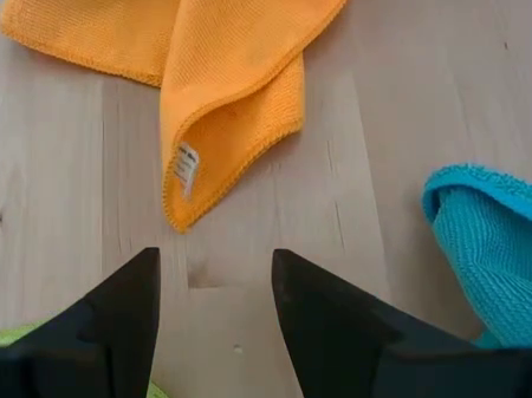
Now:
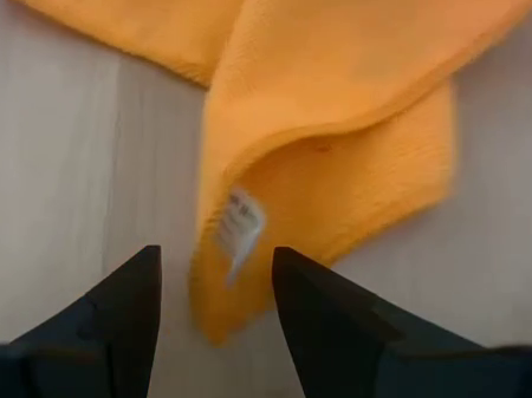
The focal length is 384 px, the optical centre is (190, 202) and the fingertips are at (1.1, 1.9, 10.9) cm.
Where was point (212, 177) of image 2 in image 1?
[168, 140]
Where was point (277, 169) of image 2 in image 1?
[204, 128]
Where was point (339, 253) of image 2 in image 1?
[241, 171]
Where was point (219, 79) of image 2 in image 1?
[166, 78]
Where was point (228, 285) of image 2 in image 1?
[185, 199]
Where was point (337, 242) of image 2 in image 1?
[239, 165]
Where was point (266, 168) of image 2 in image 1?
[198, 128]
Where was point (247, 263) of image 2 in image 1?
[194, 184]
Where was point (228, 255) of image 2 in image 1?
[183, 182]
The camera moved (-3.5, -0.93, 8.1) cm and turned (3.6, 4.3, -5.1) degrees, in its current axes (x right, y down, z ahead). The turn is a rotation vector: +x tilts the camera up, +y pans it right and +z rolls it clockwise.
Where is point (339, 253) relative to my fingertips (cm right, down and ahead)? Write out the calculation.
In image 1: (241, 171)
Lens distortion: small
Without the rotation = (241, 171) rotated by (-3.6, -4.3, 5.1) degrees = (213, 199)
Shift in x = 213 - 339 = -126 px
Pixels from centre = 213 - 190 = 23 px
Depth = (focal length * move right - pixels from centre * move ahead) / shift = (384 * (-3.5) - 23 * 8.1) / (-126) = (-1344 - 186.3) / (-126) = -1530.3 / (-126) = 12.1 cm
Right of the camera = (x - centre x) * depth / focal length = (339 - 190) * 12.1 / 384 = 4.7 cm
Down from the camera = (y - centre y) * depth / focal length = (253 - 202) * 12.1 / 384 = 1.6 cm
From the fingertips = (right, down, depth) - fingertips = (4.7, 1.6, 12.1) - (1.1, 1.9, 10.9) = (3.6, -0.3, 1.2) cm
If I closed now, would that point be between the fingertips? maybe
